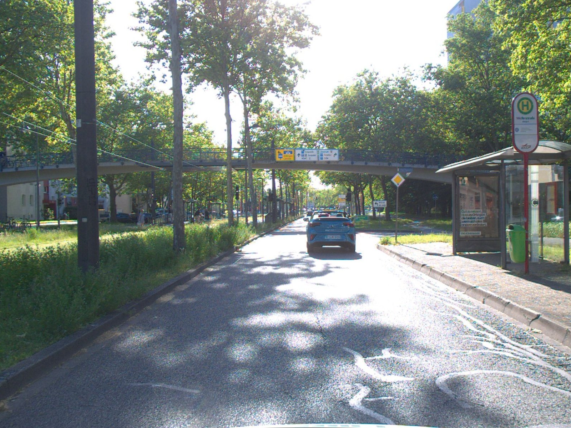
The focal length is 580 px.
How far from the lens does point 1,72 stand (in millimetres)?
29794

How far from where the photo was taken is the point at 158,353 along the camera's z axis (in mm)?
6140

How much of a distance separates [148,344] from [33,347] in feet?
3.98

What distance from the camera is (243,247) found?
2236 centimetres

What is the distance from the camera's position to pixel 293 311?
8.62 m

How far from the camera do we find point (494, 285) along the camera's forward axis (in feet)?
33.1

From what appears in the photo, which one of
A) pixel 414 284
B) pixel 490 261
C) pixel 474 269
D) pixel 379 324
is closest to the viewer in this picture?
pixel 379 324

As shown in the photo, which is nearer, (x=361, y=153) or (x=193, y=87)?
(x=193, y=87)

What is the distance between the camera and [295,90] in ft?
128

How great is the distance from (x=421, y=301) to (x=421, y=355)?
3.63m

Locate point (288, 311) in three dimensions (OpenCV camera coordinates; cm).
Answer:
(5, 139, 864)

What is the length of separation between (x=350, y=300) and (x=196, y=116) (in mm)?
57556

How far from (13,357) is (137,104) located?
7068 centimetres

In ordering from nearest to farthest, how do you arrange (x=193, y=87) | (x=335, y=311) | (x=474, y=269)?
(x=335, y=311), (x=474, y=269), (x=193, y=87)

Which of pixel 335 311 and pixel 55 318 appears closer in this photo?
pixel 55 318

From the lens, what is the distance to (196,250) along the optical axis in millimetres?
15701

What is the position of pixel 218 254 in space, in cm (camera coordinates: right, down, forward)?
(-201, 116, 1758)

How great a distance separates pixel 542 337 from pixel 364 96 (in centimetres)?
5608

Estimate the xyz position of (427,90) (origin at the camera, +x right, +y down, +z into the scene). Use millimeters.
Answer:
(16636, -13827, 66946)

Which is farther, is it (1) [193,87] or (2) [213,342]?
(1) [193,87]

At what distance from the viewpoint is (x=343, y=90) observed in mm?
62330

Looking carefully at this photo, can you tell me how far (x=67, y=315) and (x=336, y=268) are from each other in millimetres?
9145

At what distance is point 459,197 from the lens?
16719 mm
